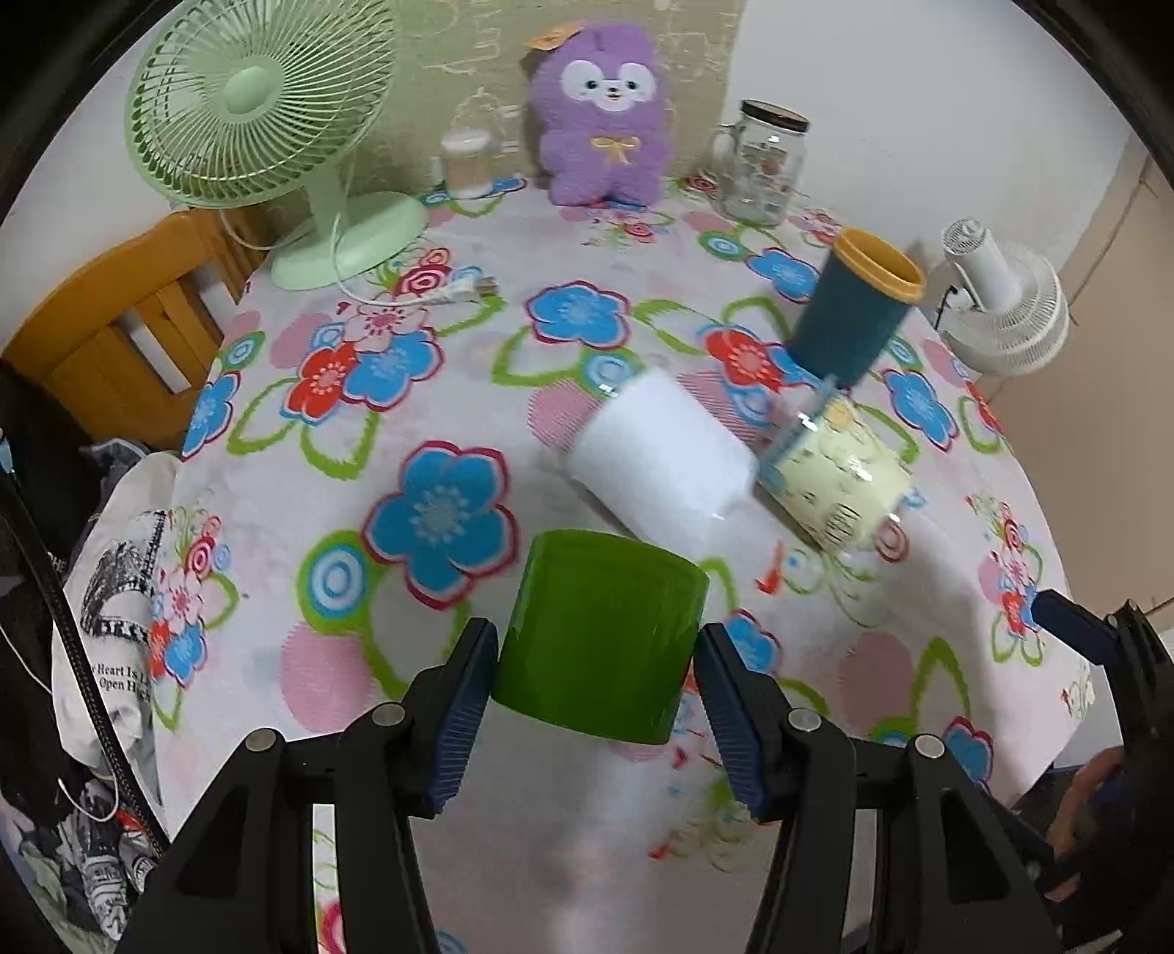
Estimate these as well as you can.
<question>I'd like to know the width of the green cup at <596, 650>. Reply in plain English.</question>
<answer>Somewhere near 46 millimetres.</answer>
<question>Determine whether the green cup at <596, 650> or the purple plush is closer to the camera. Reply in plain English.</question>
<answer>The green cup is closer.</answer>
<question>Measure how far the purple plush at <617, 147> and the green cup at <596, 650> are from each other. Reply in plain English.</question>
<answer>I'd say 442 millimetres.</answer>
